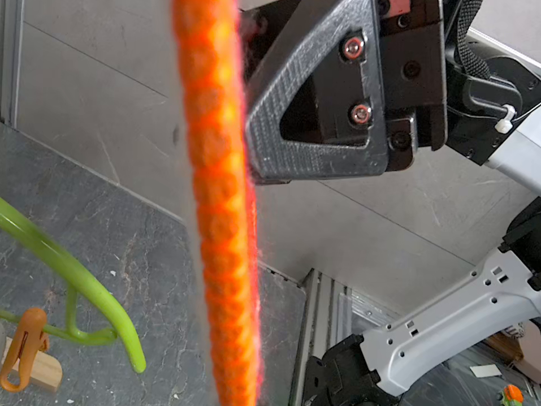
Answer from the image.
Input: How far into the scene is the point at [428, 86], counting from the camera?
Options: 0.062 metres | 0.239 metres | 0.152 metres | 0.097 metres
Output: 0.152 metres
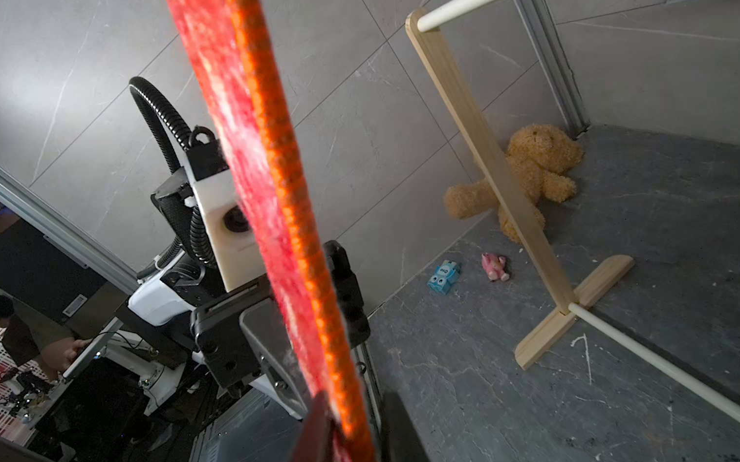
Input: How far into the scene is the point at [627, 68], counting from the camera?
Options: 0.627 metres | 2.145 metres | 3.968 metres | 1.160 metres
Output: 0.627 metres
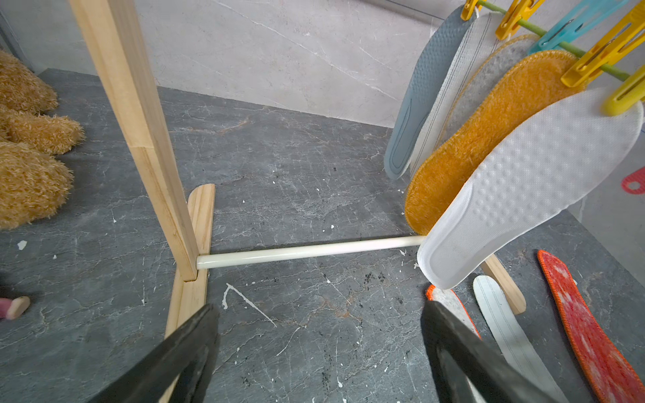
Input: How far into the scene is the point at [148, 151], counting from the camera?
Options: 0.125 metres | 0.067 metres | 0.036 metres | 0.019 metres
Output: 0.125 metres
